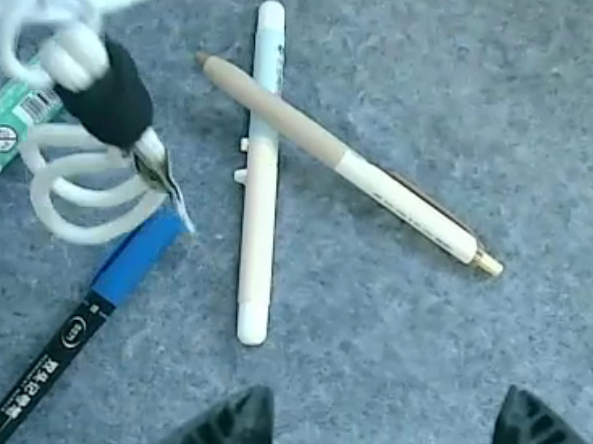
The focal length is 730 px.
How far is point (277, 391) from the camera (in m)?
0.275
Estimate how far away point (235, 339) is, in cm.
27.7
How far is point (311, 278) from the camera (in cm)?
28.6
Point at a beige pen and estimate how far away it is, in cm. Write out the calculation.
Pixel: (396, 197)
Opposite edges: (198, 56), (501, 270)
Size in pixels = sqrt((501 - 198)^2 + (270 - 56)^2) = 371 px
Physical size: about 14.9 cm
Distance from the camera = focal length * physical size / size in pixels = 730 * 14.9 / 371 = 29.3 cm
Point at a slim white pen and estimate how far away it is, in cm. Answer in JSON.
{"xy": [259, 146], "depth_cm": 28.8}
